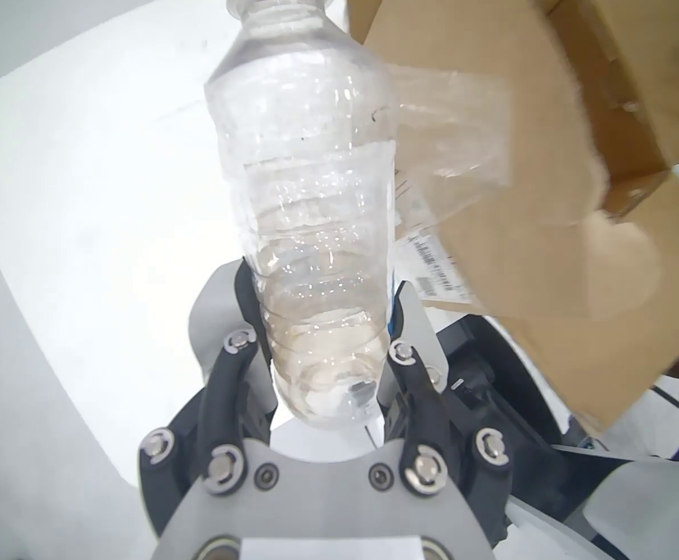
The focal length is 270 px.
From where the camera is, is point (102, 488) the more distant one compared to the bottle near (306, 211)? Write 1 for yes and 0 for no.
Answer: 1
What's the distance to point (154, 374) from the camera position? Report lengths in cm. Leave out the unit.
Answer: 32.8
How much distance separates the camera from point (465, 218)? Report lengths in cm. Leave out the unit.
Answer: 20.3
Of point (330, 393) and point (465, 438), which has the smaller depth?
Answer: point (465, 438)
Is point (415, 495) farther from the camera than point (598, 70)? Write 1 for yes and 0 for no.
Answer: 0
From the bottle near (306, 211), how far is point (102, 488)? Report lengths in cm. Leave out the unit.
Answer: 134.8
